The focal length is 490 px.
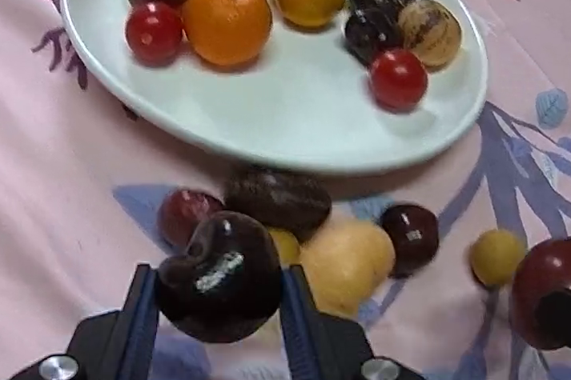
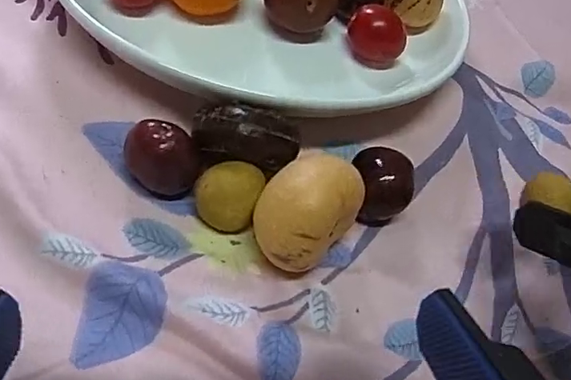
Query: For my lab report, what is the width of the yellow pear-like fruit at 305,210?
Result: 4.6 cm
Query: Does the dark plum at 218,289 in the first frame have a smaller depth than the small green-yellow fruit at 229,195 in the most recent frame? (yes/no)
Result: Yes
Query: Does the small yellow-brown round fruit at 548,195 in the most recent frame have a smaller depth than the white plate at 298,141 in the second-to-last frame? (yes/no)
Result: Yes
